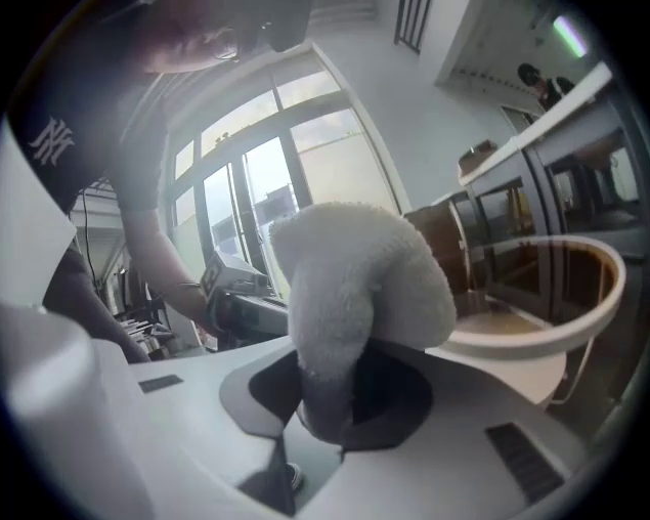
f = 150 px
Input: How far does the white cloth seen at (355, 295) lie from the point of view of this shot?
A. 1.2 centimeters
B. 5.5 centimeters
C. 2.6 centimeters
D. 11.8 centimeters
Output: B.
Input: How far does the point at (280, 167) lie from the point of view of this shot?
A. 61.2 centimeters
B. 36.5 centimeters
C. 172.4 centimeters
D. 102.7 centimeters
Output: C.
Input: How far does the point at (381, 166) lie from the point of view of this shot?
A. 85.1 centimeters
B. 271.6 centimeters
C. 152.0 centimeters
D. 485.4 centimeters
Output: C.
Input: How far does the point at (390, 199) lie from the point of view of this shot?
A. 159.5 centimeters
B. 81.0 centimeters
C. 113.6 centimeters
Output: A.
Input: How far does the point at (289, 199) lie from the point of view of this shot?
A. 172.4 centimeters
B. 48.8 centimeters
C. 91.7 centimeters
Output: A.
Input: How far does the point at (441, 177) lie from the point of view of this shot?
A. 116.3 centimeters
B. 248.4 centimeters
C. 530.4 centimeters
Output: A.
